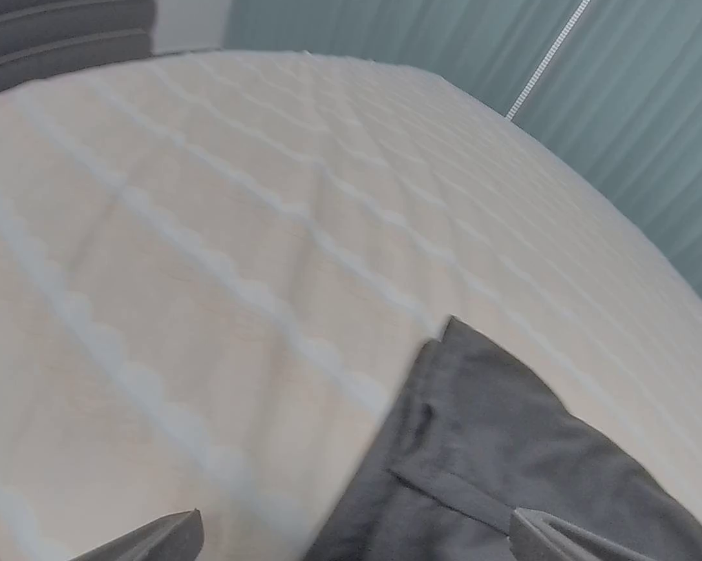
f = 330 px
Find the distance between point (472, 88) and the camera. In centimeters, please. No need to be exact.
138
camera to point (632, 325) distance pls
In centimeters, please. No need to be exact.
38
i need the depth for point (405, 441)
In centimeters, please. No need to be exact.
15
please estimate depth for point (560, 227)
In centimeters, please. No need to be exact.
49
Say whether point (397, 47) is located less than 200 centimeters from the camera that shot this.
yes
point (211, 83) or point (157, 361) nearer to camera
point (157, 361)
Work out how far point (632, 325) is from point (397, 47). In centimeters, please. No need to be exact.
156
